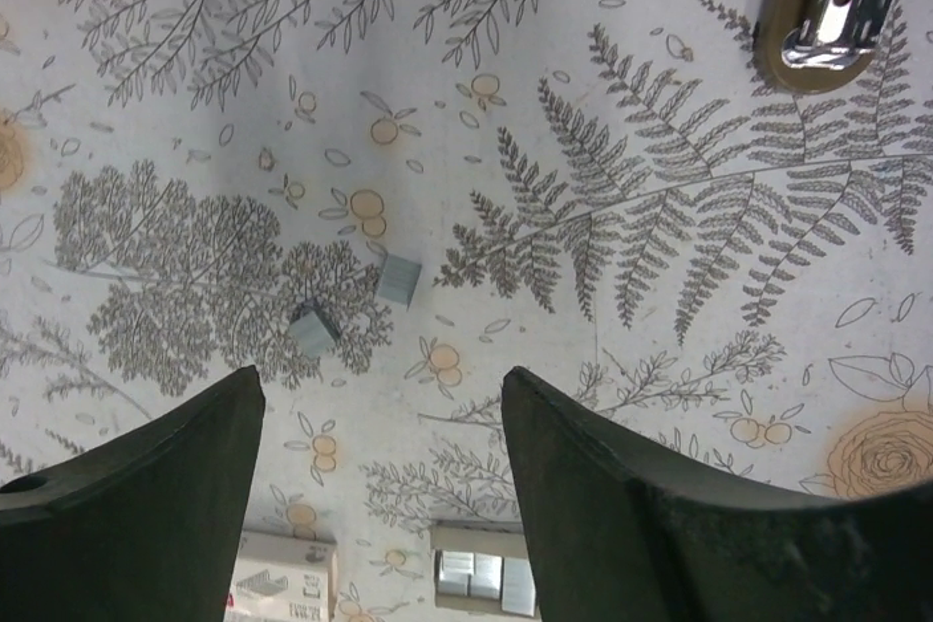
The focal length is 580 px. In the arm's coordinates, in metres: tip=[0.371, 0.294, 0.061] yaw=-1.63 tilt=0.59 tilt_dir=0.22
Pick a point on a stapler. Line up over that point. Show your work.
Stapler: at (818, 35)
Where the gripper would land: (411, 314)
Gap right in the picture: about 0.107 m
Gap up in the picture: about 0.084 m
Picture right, in the arm's axes = (cos(yaw), sin(yaw)) = (cos(-1.63), sin(-1.63)) = (-0.059, -0.998)
Picture up, in the arm's axes = (-sin(yaw), cos(yaw)) = (0.998, -0.059)
Move = gap right * picture right + gap up * picture up = 0.107 * (-0.059, -0.998) + 0.084 * (0.998, -0.059) = (0.078, -0.112) m
Target = tip + move = (0.371, 0.294) + (0.078, -0.112) = (0.449, 0.182) m
Distance to move = sqrt(0.078^2 + (-0.112)^2) = 0.136 m
Lined up to begin with (within 0.02 m)? 0.136 >= 0.02, so no
